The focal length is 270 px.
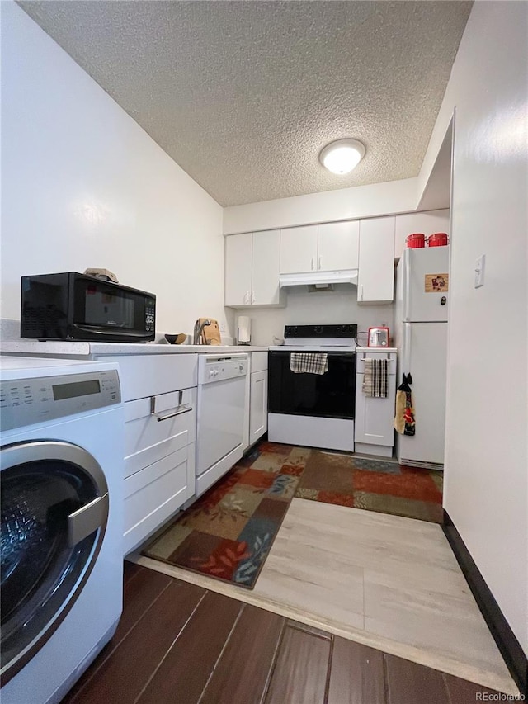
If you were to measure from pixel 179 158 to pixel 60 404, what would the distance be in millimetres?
2333

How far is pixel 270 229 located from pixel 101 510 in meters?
2.83

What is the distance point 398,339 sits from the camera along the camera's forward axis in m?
2.39

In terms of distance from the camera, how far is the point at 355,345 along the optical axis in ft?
8.93

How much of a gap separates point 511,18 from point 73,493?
1.91 meters

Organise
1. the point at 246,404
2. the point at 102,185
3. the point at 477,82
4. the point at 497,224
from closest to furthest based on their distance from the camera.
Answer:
1. the point at 497,224
2. the point at 477,82
3. the point at 102,185
4. the point at 246,404

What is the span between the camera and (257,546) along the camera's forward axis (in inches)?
48.5

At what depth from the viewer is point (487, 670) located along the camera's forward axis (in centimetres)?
77

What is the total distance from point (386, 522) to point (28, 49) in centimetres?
287

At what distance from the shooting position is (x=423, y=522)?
1.43 metres

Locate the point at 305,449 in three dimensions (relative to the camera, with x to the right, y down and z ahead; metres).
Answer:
(0.37, 0.87, 2.44)

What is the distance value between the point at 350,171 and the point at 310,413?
2.13m

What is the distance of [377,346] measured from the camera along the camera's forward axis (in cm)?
256

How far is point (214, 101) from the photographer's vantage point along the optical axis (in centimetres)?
168

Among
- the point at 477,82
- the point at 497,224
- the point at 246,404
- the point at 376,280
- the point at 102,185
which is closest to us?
the point at 497,224

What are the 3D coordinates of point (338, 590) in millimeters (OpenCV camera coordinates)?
(281, 897, 1023)

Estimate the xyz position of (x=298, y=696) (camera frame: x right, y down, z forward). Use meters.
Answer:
(0.09, 0.90, 0.71)

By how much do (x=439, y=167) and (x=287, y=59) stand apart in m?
1.19

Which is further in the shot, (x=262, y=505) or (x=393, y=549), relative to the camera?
(x=262, y=505)

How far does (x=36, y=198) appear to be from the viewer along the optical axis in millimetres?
1296

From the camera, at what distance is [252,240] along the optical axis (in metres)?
2.98

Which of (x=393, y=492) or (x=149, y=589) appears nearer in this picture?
(x=149, y=589)

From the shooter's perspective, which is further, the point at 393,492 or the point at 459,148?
the point at 393,492
